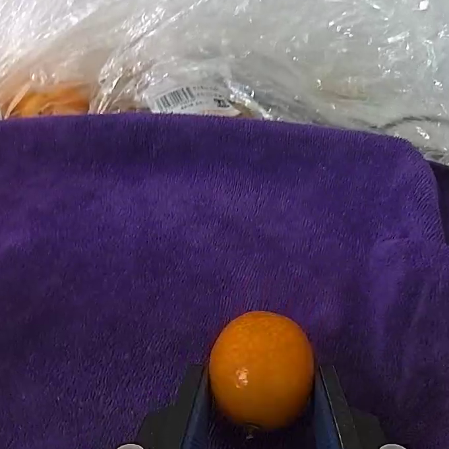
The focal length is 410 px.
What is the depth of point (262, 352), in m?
0.109
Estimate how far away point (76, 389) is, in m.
0.132
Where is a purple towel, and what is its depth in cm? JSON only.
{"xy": [46, 269], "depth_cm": 17.1}
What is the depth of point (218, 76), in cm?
22.4
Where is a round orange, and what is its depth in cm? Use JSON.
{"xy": [262, 365], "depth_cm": 10.6}
